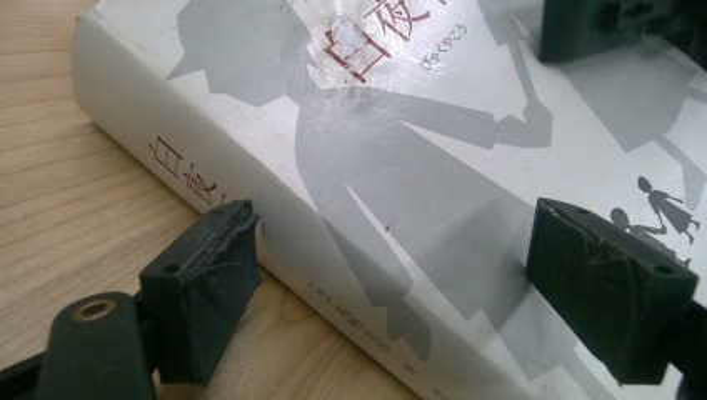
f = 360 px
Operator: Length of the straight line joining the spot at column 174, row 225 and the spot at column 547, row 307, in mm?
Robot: 111 mm.
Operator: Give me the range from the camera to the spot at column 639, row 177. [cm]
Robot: 12.9 cm.
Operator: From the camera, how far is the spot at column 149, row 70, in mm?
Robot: 88 mm.
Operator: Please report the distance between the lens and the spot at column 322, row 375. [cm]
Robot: 10.8 cm.
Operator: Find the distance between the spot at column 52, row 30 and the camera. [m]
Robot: 0.141 m.
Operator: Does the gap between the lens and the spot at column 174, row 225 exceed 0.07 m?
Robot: Yes.
